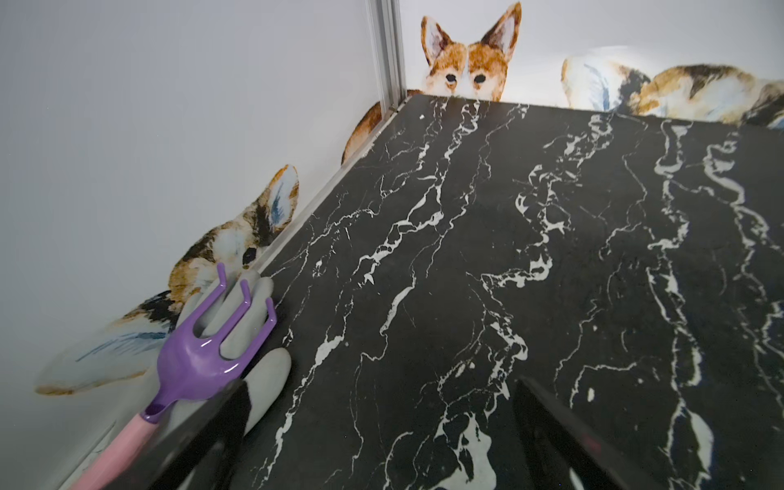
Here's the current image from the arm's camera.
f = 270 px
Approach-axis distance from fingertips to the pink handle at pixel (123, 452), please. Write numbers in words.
Four centimetres.
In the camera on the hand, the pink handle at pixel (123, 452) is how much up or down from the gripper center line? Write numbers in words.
Down eleven centimetres.
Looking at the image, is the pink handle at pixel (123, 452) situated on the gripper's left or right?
Left.
